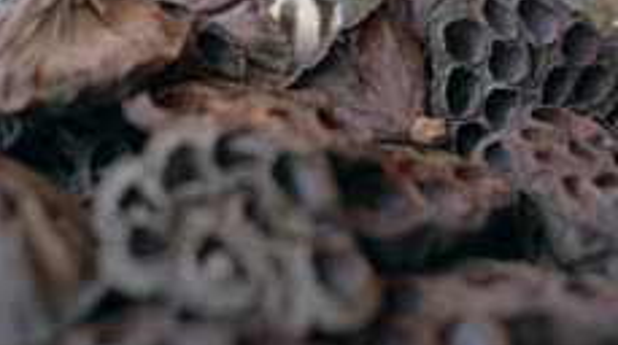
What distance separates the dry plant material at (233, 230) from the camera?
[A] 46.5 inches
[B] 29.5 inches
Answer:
B
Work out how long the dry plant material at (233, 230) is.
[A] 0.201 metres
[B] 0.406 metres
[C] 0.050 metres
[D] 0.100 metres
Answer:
D
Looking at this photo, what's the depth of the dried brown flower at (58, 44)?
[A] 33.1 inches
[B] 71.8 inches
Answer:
A
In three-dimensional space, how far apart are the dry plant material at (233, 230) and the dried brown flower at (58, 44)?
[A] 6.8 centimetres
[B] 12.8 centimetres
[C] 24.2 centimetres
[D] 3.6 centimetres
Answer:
B
